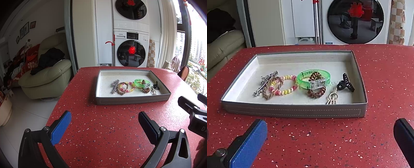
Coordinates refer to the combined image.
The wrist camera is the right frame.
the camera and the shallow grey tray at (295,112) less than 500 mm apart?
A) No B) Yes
B) Yes
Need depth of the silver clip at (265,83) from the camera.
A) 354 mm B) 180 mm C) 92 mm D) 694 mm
A) 354 mm
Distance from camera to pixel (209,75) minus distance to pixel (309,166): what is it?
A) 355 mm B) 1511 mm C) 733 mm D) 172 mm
C) 733 mm
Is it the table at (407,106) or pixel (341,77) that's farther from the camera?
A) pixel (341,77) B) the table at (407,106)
A) pixel (341,77)
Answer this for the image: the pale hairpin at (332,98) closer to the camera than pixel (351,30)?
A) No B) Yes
B) Yes
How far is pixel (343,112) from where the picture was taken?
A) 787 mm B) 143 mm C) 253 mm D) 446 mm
C) 253 mm
